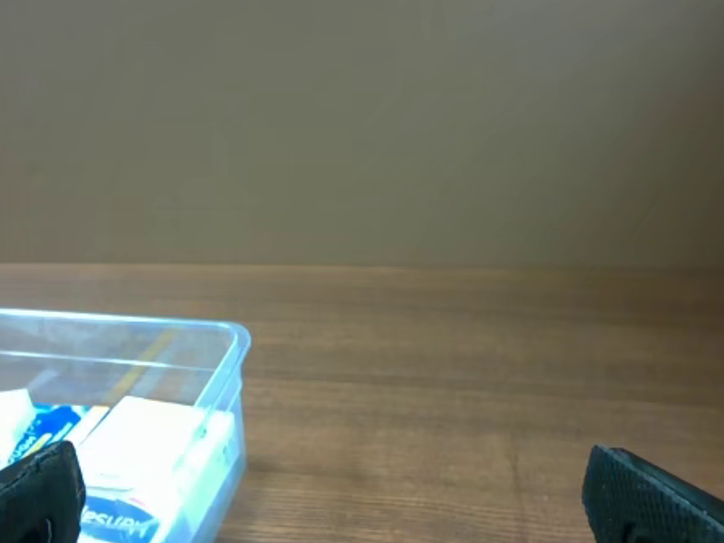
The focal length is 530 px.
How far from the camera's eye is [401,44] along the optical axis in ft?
1.724

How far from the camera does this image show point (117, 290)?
59.2 cm

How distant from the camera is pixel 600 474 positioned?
93mm

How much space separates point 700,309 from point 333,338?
368 mm

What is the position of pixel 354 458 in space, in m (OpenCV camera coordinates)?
(-0.005, 0.126, 0.352)

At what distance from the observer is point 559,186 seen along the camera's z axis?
1.908 feet

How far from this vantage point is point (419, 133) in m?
0.564

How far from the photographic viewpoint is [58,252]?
0.658 metres

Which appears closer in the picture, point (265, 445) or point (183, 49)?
point (265, 445)

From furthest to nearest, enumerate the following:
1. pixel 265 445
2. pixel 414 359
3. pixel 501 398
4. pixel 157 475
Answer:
pixel 414 359 → pixel 501 398 → pixel 265 445 → pixel 157 475

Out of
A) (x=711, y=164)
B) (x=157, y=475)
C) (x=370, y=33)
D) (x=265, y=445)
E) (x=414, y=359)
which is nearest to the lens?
(x=157, y=475)

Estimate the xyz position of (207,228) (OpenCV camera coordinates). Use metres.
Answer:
(-0.187, -0.052, 0.630)

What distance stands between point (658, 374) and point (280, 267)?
1.344 feet

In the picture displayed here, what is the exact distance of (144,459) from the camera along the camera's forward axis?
0.972ft

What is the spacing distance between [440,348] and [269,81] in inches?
12.80

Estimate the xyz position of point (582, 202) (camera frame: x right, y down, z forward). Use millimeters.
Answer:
(245, -76, 588)

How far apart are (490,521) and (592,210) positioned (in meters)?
0.401

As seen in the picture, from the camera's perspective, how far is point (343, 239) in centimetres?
62.6

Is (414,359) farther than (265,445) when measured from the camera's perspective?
Yes

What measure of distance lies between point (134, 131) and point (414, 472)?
47.3 cm

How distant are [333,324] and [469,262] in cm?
20.3

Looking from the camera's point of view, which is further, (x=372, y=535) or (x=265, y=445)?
(x=265, y=445)

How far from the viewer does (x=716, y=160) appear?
559 mm
